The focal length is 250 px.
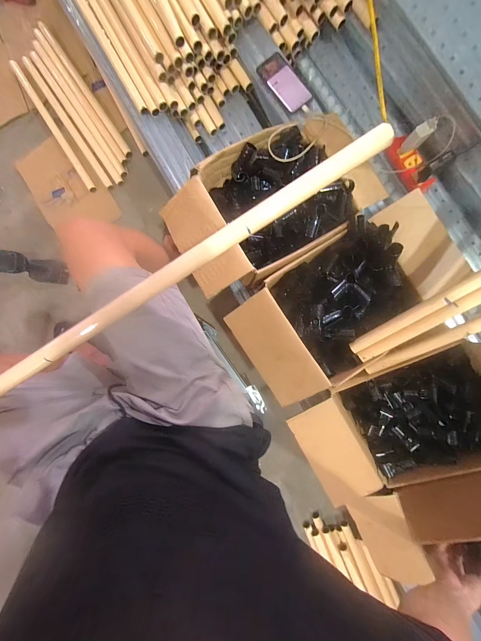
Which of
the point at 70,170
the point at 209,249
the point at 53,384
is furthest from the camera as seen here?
the point at 70,170

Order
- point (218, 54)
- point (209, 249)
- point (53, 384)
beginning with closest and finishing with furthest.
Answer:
1. point (209, 249)
2. point (53, 384)
3. point (218, 54)

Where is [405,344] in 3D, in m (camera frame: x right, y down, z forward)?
(0.363, 0.055, 0.565)

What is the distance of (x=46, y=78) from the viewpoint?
917 millimetres

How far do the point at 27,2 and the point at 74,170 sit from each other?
0.639 m

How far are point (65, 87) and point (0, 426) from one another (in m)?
1.148

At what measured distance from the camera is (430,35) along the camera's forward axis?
1.888 ft

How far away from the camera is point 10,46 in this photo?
968 millimetres

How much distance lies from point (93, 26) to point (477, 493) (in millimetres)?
1565

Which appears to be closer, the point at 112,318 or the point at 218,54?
the point at 112,318

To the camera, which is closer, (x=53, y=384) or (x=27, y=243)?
(x=53, y=384)

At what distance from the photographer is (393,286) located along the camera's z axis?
59.1cm

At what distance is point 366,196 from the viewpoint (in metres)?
0.669

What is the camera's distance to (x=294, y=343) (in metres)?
0.570

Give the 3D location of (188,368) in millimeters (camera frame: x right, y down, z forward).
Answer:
(-78, 74, 377)

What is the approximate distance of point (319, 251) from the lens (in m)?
0.630

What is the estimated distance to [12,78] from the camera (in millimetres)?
982

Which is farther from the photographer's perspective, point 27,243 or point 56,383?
point 27,243

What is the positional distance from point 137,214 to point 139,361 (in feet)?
2.418

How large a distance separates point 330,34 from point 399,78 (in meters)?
0.275

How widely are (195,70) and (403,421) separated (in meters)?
1.081

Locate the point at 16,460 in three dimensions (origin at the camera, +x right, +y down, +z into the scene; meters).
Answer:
(-0.333, 0.210, 0.366)

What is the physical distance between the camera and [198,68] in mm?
708
